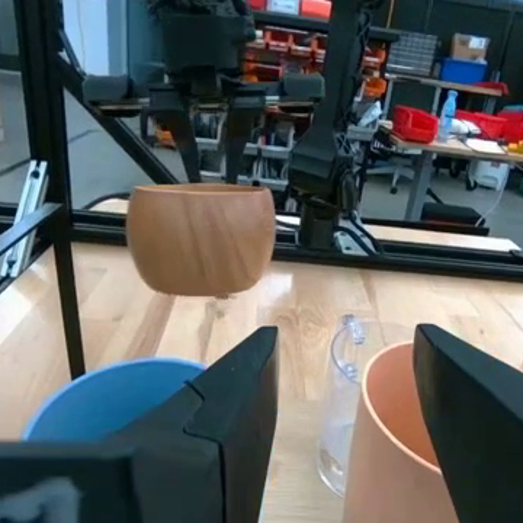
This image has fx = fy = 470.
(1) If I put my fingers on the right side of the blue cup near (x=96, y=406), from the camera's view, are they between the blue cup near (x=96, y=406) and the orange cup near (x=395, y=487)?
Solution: yes
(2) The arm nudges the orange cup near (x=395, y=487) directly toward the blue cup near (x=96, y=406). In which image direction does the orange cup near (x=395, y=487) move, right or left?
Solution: left
